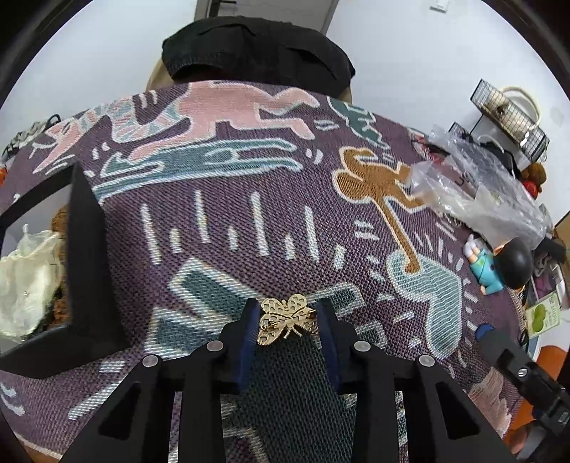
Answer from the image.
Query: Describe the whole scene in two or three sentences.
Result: A table is covered with a dark patterned cloth, and a small gold ornament sits between two dark gripper fingers in front. A black open container with a crumpled pale item inside is on the left, and clear plastic and assorted small items are on the right. Black fabric is draped over something behind the table.
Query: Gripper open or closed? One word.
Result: Closed
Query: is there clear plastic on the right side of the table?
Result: Yes, there is.
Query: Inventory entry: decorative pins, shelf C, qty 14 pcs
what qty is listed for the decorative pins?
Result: The listed quantity is 14 pcs.
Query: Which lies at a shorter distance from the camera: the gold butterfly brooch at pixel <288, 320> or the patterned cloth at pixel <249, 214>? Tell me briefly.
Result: The gold butterfly brooch, by the look of it.
